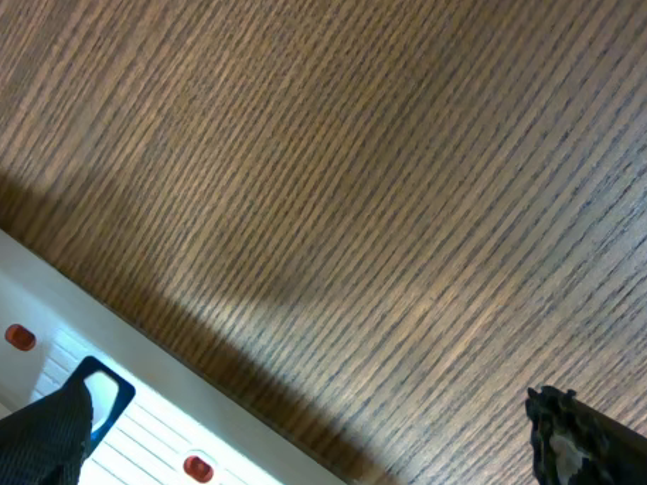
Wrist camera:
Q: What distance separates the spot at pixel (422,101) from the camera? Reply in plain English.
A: It's roughly 11.4 centimetres from the lens.
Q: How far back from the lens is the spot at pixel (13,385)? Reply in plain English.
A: The depth is 10.9 centimetres.
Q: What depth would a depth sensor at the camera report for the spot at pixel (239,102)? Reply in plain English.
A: Estimated at 11.9 centimetres.
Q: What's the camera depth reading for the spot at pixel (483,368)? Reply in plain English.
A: Somewhere near 12.2 centimetres.
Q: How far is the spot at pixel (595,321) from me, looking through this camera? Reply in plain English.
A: The camera is 11.8 centimetres from the spot at pixel (595,321).
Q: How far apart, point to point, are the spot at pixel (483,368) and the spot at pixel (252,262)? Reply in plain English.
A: 6.8 centimetres or so.
